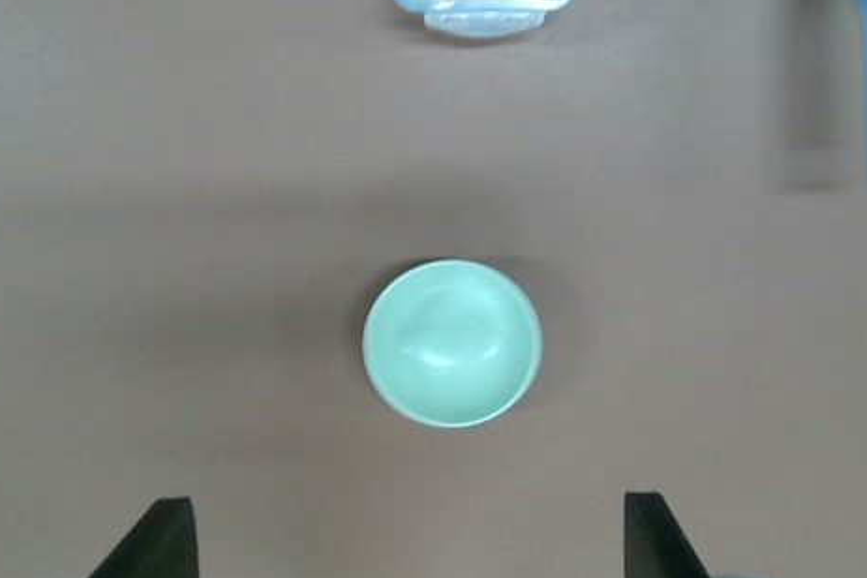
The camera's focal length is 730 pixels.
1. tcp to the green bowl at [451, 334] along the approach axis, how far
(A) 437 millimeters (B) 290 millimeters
A
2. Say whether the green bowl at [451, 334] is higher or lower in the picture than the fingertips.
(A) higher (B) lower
A
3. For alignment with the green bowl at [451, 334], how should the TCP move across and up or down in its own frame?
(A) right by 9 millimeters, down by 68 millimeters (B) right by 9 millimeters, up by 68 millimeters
A
